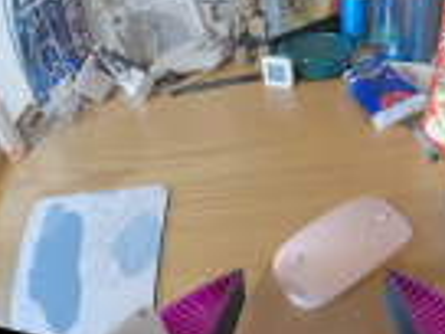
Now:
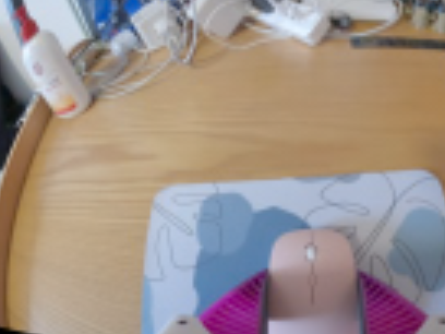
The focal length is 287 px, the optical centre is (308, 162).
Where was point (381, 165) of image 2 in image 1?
[135, 183]
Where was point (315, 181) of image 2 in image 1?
[96, 195]
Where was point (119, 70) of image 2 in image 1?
[44, 128]
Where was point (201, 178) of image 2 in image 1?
[53, 195]
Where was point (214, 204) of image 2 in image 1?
[52, 209]
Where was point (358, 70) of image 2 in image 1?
[162, 114]
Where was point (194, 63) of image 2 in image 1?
[79, 122]
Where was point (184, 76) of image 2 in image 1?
[71, 131]
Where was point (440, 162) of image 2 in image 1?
[179, 178]
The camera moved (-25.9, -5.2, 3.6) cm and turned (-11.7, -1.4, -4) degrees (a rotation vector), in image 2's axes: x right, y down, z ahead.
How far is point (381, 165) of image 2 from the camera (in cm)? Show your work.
Match in image 1: (135, 183)
Lens distortion: too large to triangulate
Depth ≈ 25.5 cm
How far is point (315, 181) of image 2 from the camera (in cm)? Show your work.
Match in image 1: (96, 195)
Lens distortion: too large to triangulate
Depth ≈ 24.8 cm
